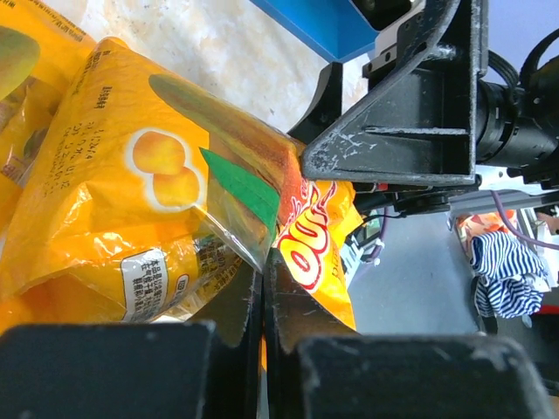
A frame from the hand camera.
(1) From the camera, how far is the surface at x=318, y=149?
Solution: roughly 0.170 meters
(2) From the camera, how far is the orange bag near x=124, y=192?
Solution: roughly 0.101 meters
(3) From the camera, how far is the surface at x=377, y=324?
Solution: roughly 0.493 meters
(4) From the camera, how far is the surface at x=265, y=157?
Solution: roughly 0.145 meters
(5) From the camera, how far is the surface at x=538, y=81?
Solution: roughly 0.228 meters
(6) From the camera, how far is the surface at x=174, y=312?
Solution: roughly 0.121 meters
